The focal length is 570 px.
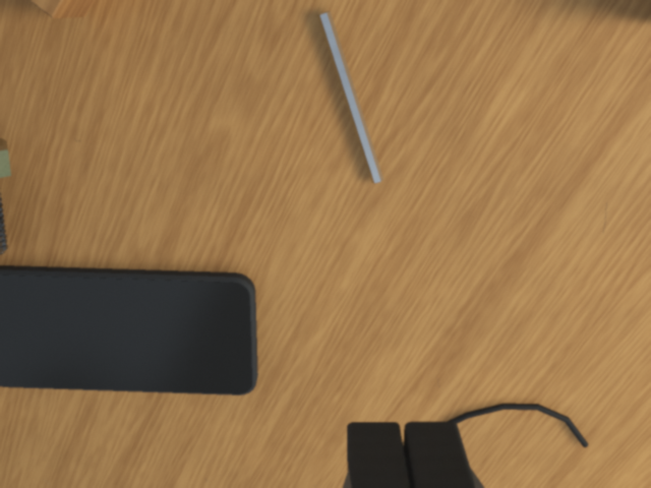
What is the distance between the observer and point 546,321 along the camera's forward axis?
28.2 cm

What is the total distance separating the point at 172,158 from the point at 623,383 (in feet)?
0.824

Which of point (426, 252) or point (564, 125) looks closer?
point (564, 125)

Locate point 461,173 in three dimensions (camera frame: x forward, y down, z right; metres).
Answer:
(0.253, -0.031, 0.060)

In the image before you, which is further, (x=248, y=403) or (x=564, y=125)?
(x=248, y=403)

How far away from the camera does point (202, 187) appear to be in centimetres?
25.9

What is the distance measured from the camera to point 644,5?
0.225m

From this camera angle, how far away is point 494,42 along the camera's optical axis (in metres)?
0.232

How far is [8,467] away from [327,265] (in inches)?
8.82

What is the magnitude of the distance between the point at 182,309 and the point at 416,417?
13.7 centimetres

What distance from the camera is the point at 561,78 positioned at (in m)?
0.237

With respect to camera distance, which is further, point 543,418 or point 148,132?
point 543,418

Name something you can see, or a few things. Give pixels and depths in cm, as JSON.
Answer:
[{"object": "phone", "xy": [127, 330], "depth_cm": 28.0}]

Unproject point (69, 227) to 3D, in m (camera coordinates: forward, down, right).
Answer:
(0.268, -0.008, -0.120)

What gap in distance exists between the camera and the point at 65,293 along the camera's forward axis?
27.3 centimetres

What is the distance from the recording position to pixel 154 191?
26.0cm

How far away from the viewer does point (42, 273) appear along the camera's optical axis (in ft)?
0.885

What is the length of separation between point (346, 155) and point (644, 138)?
0.128m
